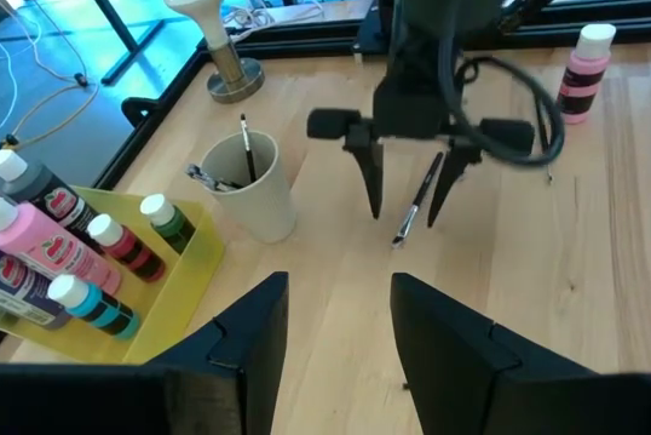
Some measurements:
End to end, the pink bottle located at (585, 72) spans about 4 inches.
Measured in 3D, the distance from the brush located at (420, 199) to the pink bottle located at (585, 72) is 8 inches.
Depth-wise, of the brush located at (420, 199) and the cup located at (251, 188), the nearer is the cup.
